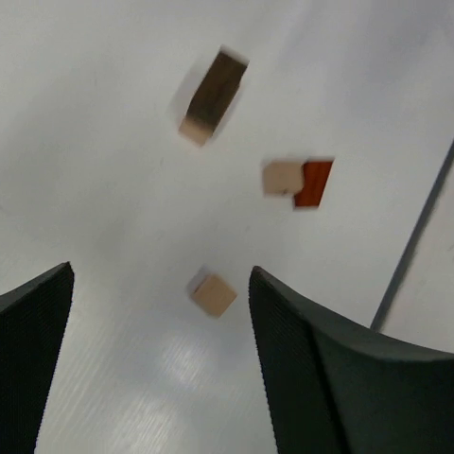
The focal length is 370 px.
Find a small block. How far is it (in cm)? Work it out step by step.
Position in the image: (213, 290)
Endpoints: (201, 283), (227, 309)
Size in the image = √((227 − 201)² + (309 − 283)²) = 37 px
Real size ≈ 3.3 cm
Depth = focal length × real size / size in the image = 370 × 3.3 / 37 = 33.0 cm
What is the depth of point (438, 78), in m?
0.43
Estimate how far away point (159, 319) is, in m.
0.35
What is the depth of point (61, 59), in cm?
37.4
